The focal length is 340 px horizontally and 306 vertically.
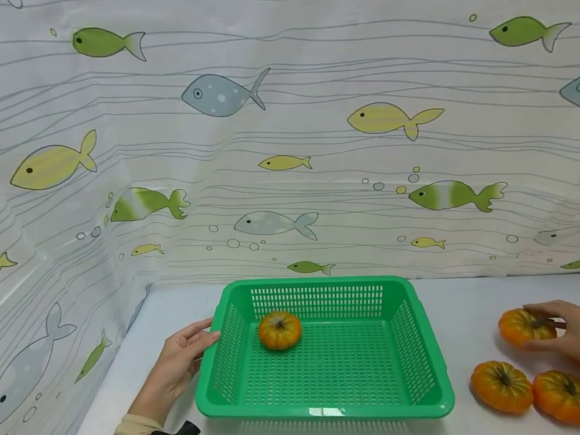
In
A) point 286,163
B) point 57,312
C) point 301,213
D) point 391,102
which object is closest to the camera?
point 57,312

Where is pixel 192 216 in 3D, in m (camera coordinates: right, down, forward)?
(-0.189, -0.002, 0.647)

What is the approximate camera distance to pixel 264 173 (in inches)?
23.60

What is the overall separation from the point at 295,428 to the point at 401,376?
0.632 feet

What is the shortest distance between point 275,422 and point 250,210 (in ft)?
1.305

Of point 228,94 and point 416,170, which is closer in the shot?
point 228,94

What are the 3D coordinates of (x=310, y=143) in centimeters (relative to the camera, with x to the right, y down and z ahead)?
(3.4, -13.9, 57.4)

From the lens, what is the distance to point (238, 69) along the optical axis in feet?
1.599

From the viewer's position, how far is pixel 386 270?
73.8 cm

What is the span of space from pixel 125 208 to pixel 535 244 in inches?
30.90

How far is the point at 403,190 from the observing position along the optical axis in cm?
63.1

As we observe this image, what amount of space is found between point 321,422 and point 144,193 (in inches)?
20.25

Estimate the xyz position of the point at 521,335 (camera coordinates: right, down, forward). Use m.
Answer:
(0.374, 0.212, 0.539)

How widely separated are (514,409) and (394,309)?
23.0cm

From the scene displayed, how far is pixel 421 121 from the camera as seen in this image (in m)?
0.553

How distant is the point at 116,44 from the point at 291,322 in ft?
1.803

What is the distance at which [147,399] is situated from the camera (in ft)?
1.478

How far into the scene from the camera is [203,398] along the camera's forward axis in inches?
17.45

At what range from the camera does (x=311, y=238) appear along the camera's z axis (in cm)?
69.3

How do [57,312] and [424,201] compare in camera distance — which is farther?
[424,201]

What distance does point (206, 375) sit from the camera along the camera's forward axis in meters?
0.473

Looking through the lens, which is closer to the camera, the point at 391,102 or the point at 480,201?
the point at 391,102

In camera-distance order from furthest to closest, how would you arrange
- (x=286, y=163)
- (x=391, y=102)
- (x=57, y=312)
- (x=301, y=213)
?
(x=301, y=213), (x=286, y=163), (x=391, y=102), (x=57, y=312)
